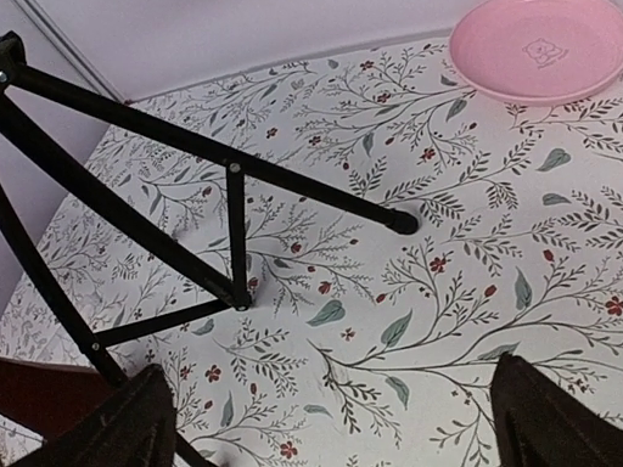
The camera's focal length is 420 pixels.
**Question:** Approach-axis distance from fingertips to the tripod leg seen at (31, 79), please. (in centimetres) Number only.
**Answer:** 12.5

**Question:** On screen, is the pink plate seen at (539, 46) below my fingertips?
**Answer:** no

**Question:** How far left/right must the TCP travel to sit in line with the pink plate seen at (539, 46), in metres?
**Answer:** 0.223 to the right

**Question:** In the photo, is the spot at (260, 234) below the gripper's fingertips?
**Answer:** no

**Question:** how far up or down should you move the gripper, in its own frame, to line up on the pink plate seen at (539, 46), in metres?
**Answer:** 0.046 up

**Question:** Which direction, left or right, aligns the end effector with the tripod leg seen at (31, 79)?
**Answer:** left

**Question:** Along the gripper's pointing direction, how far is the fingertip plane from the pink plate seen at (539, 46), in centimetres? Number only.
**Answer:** 34.4

